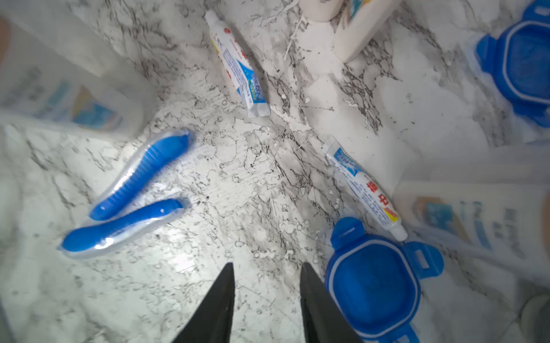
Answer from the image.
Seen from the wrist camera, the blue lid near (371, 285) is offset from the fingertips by 9.8 centimetres right.
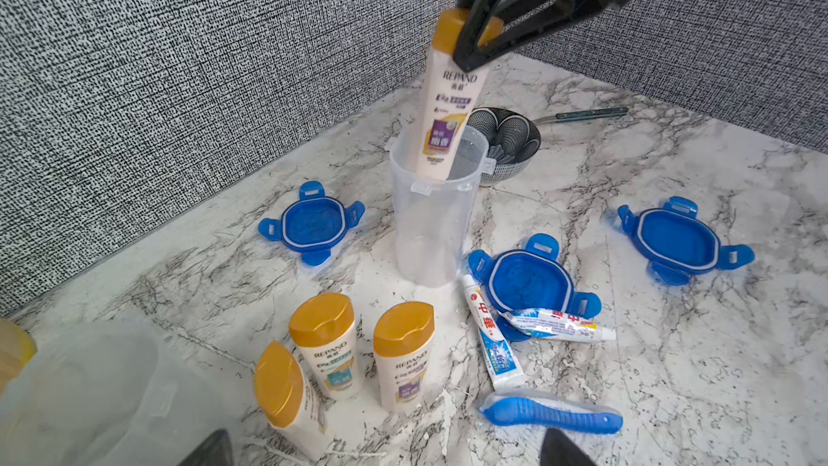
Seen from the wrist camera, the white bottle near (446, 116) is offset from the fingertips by 4.8 centimetres right.
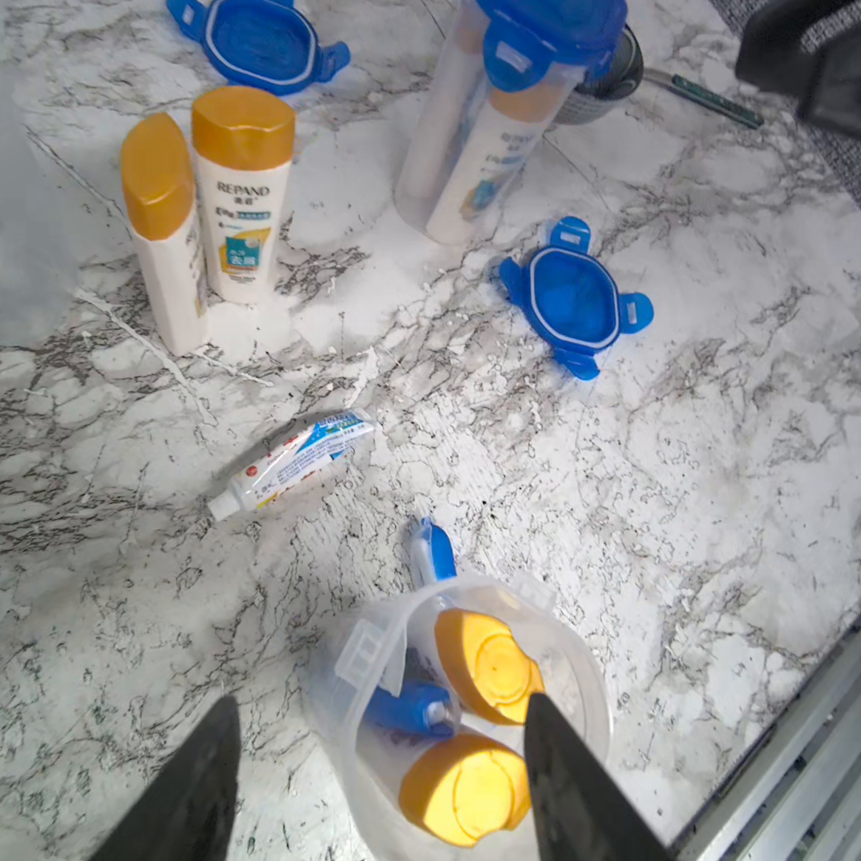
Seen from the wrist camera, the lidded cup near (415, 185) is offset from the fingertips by 2.8 centimetres right.
